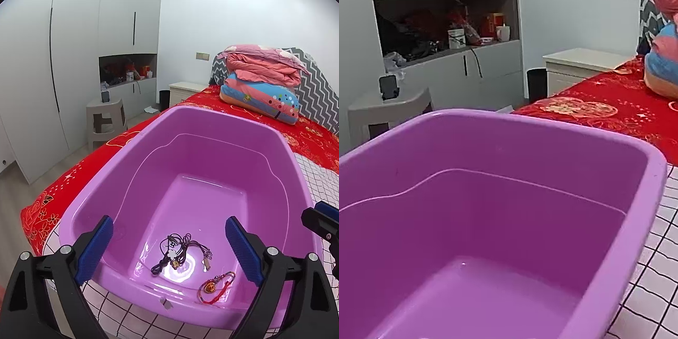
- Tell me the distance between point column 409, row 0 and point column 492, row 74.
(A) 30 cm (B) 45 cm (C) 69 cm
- C
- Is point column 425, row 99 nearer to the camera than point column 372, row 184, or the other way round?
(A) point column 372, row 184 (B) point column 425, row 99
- A
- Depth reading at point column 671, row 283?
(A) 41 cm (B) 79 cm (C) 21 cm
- A
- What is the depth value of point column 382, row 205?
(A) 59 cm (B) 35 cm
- B
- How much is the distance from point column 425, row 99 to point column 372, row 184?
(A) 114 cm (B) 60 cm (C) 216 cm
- A
